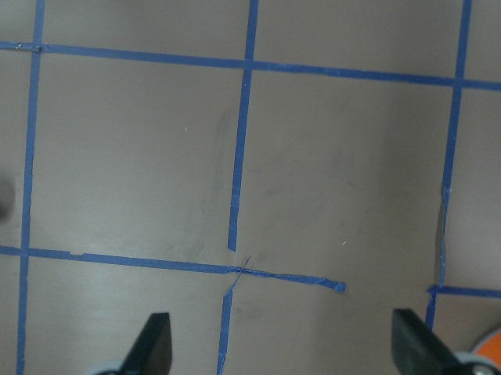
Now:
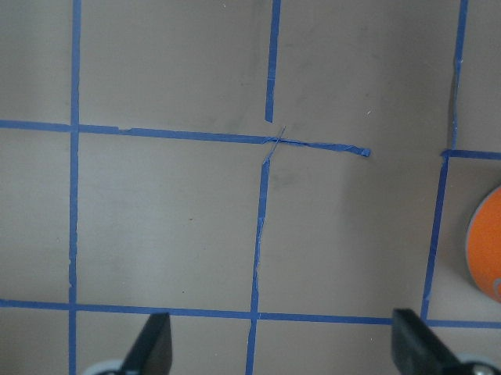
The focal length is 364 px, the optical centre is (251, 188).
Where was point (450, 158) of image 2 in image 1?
[438, 295]
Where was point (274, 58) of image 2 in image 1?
[238, 183]
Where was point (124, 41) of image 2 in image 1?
[79, 162]
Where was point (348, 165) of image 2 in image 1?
[320, 300]
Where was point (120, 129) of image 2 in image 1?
[71, 254]
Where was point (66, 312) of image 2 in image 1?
out of view
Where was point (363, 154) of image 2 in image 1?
[337, 288]
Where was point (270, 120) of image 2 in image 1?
[233, 249]
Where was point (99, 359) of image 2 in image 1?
out of view
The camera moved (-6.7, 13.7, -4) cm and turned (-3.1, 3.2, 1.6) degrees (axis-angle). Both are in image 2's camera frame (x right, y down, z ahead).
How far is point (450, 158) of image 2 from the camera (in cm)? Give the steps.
Same point in image 1: (438, 295)
Lens distortion: small
With the camera's turn undone = (438, 295) rotated by (3.1, -3.2, -1.6) degrees = (413, 267)
Shift in y = 267 - 158 = 109 px
Pixels from centre = 267 - 188 = 79 px
Depth = (focal length * move down - pixels from centre * move ahead) / shift = (364 * 13.7 - 79 * (-4)) / 109 = (4986.8 - (-316)) / 109 = 5302.8 / 109 = 48.6 cm
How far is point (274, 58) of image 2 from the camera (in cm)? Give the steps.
Same point in image 1: (238, 183)
Lens distortion: small
With the camera's turn undone = (238, 183) rotated by (3.1, -3.2, -1.6) degrees = (217, 164)
Shift in y = 164 - 58 = 106 px
Pixels from centre = 164 - 188 = -24 px
Depth = (focal length * move down - pixels from centre * move ahead) / shift = (364 * 13.7 - (-24) * (-4)) / 106 = (4986.8 - 96) / 106 = 4890.8 / 106 = 46.1 cm
